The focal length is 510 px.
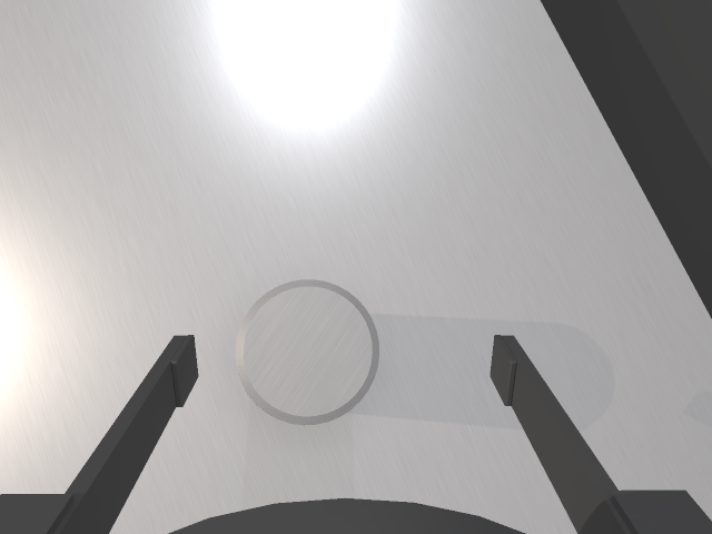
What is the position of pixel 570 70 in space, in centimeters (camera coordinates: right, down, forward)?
(17.8, -16.3, 42.2)

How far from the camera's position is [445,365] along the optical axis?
35.8cm

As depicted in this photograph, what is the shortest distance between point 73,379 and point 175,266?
0.313 feet

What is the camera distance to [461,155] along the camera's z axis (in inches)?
15.50

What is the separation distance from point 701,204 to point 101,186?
0.643 meters

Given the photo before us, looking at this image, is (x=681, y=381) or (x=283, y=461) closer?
(x=283, y=461)

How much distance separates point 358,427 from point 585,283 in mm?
202

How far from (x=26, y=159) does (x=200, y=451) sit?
23.3 cm

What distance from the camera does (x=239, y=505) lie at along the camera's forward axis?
32.3 centimetres

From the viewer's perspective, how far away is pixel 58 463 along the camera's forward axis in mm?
316

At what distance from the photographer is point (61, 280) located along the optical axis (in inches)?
13.32

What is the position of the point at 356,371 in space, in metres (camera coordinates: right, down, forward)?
(0.000, 0.047, 0.229)

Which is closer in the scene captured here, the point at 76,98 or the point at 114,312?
the point at 114,312

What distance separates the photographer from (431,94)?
40.1 centimetres

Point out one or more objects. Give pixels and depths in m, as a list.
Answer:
- can (307, 352): 0.228 m

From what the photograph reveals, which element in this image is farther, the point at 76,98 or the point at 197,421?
the point at 76,98

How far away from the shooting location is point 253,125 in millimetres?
378

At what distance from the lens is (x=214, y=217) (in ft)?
1.180
